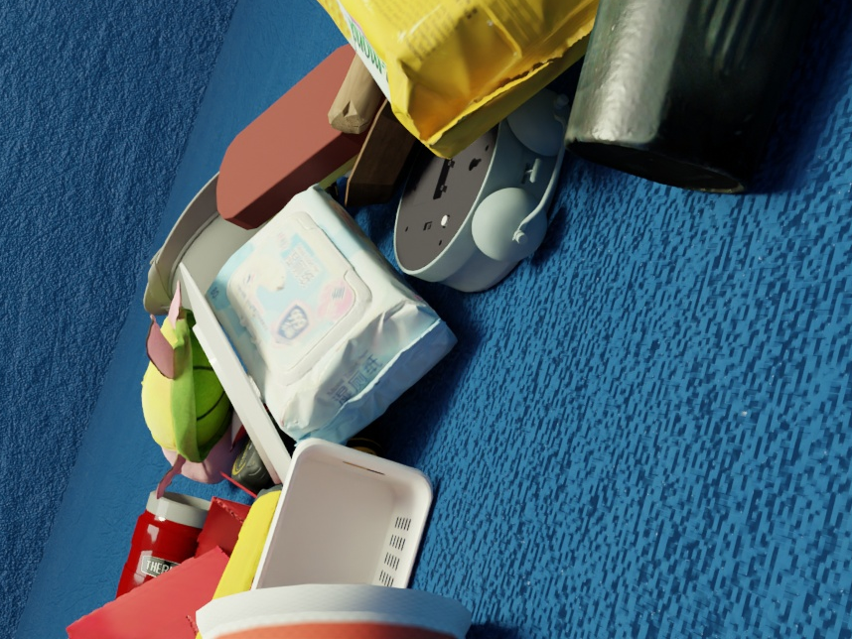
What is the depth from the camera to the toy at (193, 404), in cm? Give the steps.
Opposite edges: (176, 286), (207, 483)
Physical span across the view: about 18.2 cm
Apparent span = sqrt((207 - 176)^2 + (483 - 286)^2) = 199 px
Focal length: about 910 px
Depth = focal length * physical span / apparent span = 910 * 18.2 / 199 = 83.2 cm
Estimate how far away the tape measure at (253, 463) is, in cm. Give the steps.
Opposite edges: (275, 424), (241, 487)
Physical span across the view: about 6.1 cm
Apparent span = sqrt((275 - 241)^2 + (487 - 424)^2) = 72 px
Depth = focal length * physical span / apparent span = 910 * 6.1 / 72 = 77.1 cm
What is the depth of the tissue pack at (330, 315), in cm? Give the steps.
Opposite edges: (242, 244), (388, 408)
Physical span across the view: about 14.1 cm
Apparent span = sqrt((388 - 242)^2 + (408 - 244)^2) = 220 px
Depth = focal length * physical span / apparent span = 910 * 14.1 / 220 = 58.3 cm
